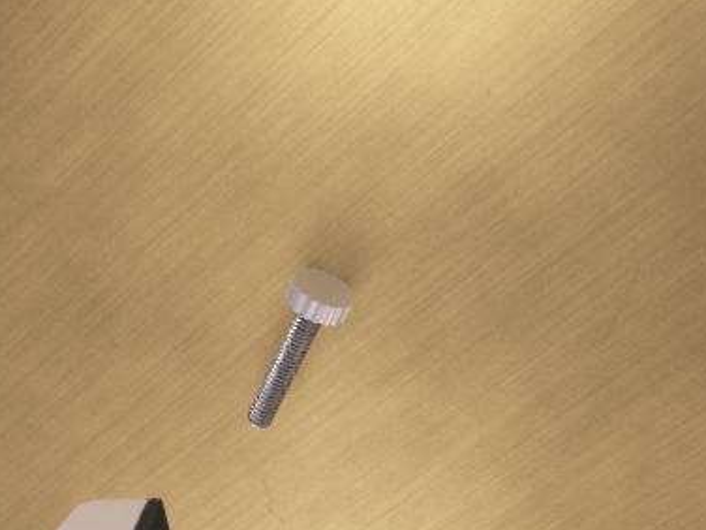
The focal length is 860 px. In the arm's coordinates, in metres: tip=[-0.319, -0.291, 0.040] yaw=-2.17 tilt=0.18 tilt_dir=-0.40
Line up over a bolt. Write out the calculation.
Bolt: at (312, 309)
Going straight down, the gripper lands at: (515, 302)
Error right in the image ≈ -0.034 m
Error up in the image ≈ 0.004 m
Image right, in the arm's axes = (cos(yaw), sin(yaw)) = (cos(-2.17), sin(-2.17)) = (-0.564, -0.826)
Image up, in the arm's axes = (-sin(yaw), cos(yaw)) = (0.826, -0.564)
Move = error right · image right + error up · image up = -0.034 · (-0.564, -0.826) + 0.004 · (0.826, -0.564) = (0.022, 0.026) m
Goal = tip + move = (-0.319, -0.291) + (0.022, 0.026) = (-0.297, -0.265) m
Distance to move = √(0.022² + 0.026²) = 0.034 m
Already lined up (within 0.02 m)? 0.034 ≥ 0.02, so no
